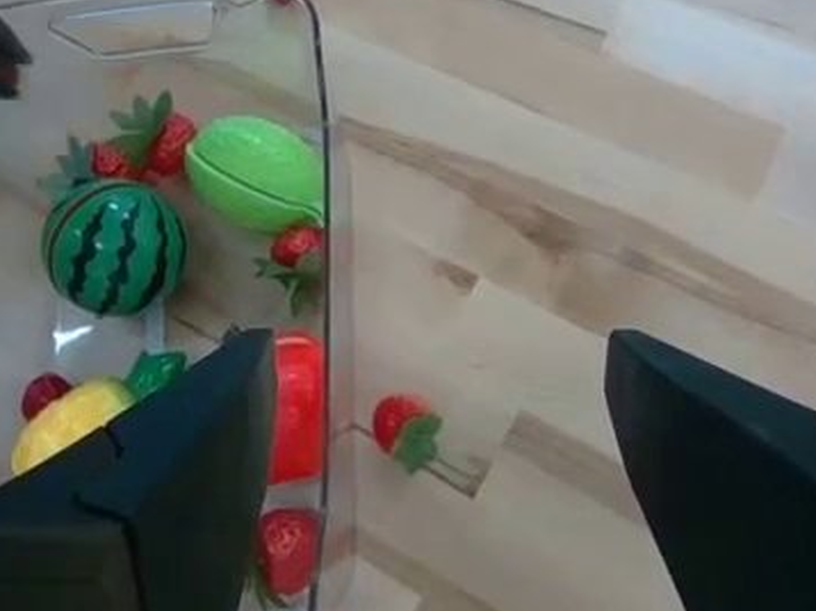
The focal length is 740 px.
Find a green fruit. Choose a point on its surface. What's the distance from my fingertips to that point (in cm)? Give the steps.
Where the fingertips would meet: pixel (464, 359), depth ≈ 10.9 cm
Green fruit: pixel (254, 169), depth ≈ 33.2 cm
Forward = object depth − fingertip depth = 33.2 − 10.9 = 22.3 cm
Right of the fingertips ≈ -7.2 cm
Down from the fingertips ≈ -4.7 cm
Distance = √(forward² + right² + down²) = √(22.3² + (-7.2)² + (-4.7)²) = 23.9 cm
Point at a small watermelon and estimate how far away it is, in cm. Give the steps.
Location: (112, 238)
Opposite edges: (42, 247), (185, 247)
Apparent span = 185 − 42 = 143 px
Physical span ≈ 6.0 cm
Depth = focal length × physical span ÷ apparent span = 740 × 6.0 ÷ 143 = 31.0 cm
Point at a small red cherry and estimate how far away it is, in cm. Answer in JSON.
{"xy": [46, 386], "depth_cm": 33.7}
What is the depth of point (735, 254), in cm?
33.1
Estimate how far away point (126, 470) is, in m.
0.064
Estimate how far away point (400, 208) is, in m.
0.362
